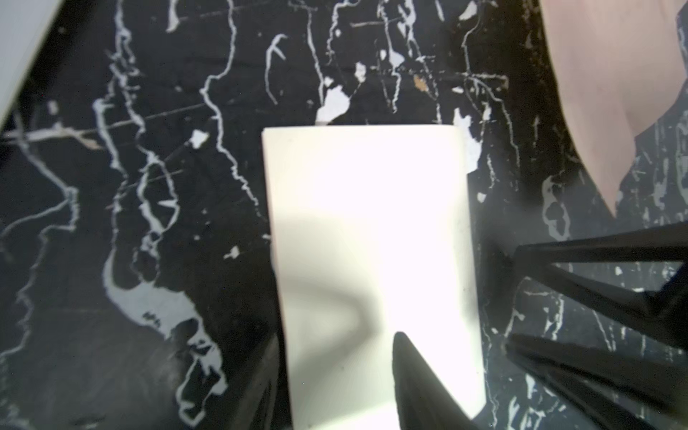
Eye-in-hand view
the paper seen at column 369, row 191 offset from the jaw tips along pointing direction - 0.040 metres
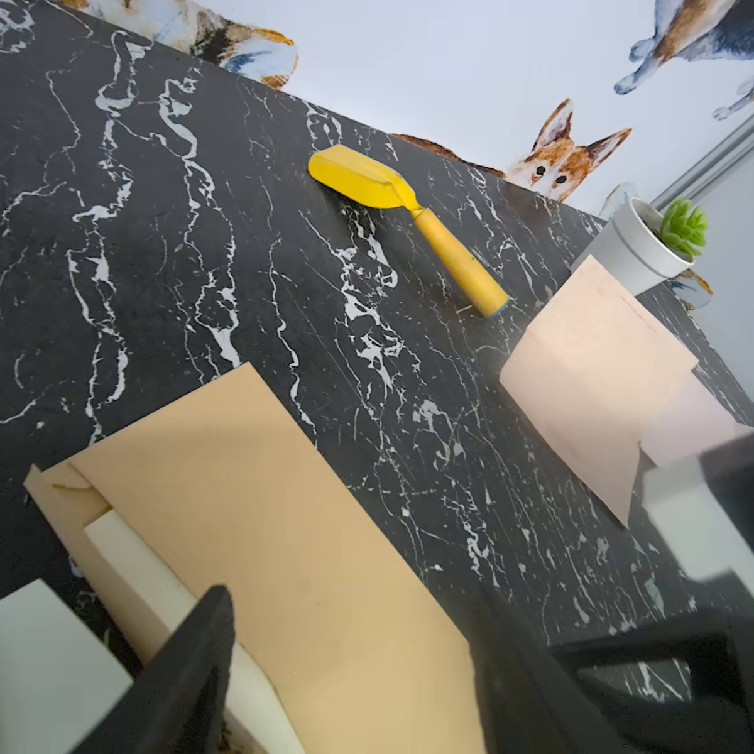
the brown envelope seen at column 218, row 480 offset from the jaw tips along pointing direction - 0.087 metres
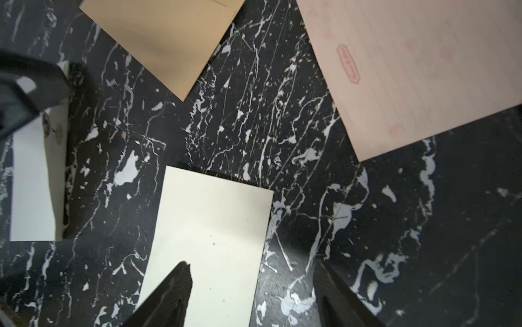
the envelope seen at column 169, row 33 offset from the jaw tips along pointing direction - 0.176 metres
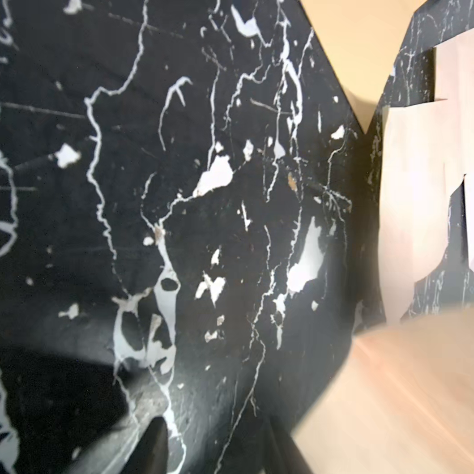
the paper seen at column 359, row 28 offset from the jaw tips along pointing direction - 0.161 metres
